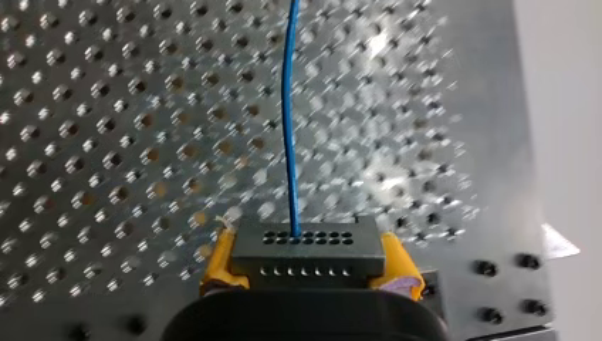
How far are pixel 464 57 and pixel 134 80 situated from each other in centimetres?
19.5

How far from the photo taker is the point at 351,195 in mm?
255

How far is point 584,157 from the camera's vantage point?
276 mm

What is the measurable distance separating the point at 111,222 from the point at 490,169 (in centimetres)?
22.6

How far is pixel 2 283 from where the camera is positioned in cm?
23.3

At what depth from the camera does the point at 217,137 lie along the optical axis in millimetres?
245

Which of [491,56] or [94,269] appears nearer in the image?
[94,269]

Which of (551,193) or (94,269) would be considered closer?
(94,269)

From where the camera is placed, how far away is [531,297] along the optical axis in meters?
0.269

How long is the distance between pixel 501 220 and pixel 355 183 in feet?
0.312

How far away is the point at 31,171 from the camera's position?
0.768 feet

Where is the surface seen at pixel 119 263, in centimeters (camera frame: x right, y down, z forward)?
(-10.2, 4.5, 24.0)

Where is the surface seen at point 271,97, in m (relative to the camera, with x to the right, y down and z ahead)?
(-0.018, -0.049, 0.248)

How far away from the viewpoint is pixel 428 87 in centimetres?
26.0

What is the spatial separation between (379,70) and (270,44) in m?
0.066

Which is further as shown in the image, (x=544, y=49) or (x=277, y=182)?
(x=544, y=49)

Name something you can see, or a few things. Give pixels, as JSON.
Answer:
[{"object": "blue cable", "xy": [287, 120]}, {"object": "black connector", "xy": [305, 237]}]

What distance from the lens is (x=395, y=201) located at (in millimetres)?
258
